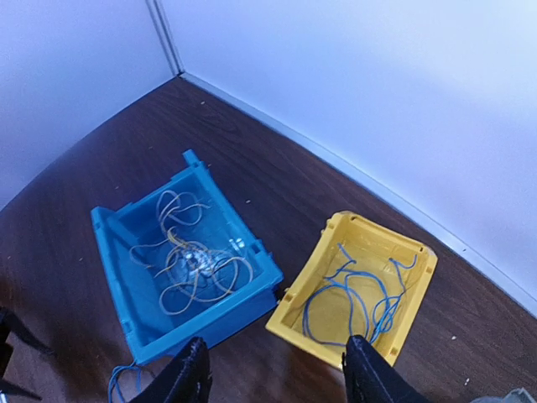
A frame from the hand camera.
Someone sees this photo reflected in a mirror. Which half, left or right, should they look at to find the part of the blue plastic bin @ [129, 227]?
right
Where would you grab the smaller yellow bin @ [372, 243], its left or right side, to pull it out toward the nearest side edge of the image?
right
